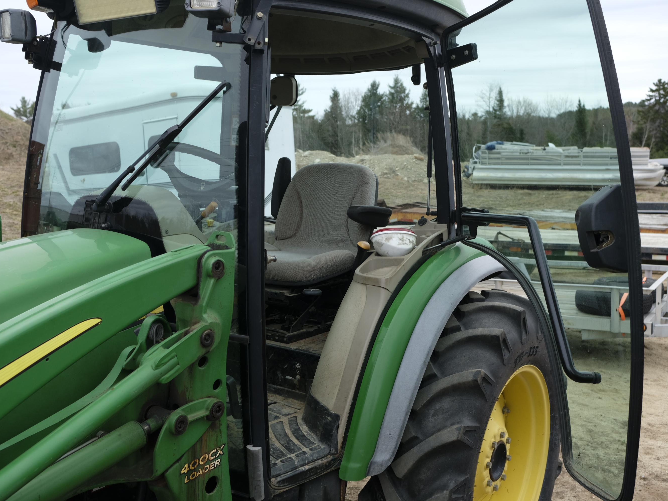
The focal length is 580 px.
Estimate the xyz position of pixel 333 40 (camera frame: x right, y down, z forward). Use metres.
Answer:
(0.00, -1.09, 3.03)

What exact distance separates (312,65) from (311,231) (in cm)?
98

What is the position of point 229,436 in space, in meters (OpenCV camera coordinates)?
(-0.34, 0.61, 1.92)

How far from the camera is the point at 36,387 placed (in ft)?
4.55

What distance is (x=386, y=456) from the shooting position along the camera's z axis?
83.5 inches

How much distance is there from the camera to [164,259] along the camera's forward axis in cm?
168

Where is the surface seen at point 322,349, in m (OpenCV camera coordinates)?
(-0.05, 0.41, 2.39)

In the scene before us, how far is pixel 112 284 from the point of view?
60.8 inches

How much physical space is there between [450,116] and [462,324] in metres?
0.92

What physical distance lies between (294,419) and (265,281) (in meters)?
0.56

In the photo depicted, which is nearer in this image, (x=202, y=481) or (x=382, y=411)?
(x=202, y=481)

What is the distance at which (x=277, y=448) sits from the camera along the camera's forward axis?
211 cm

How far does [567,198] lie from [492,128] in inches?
18.3

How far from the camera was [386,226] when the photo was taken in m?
2.88

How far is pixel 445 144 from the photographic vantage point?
101 inches

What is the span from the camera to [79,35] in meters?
2.27

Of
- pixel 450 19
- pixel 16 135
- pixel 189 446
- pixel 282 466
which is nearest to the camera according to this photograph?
pixel 189 446

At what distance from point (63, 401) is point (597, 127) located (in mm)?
1885

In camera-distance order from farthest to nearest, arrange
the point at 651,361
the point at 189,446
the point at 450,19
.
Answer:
the point at 651,361
the point at 450,19
the point at 189,446

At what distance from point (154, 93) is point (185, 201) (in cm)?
45

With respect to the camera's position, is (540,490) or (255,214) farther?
(540,490)

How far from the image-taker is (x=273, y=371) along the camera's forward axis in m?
2.67
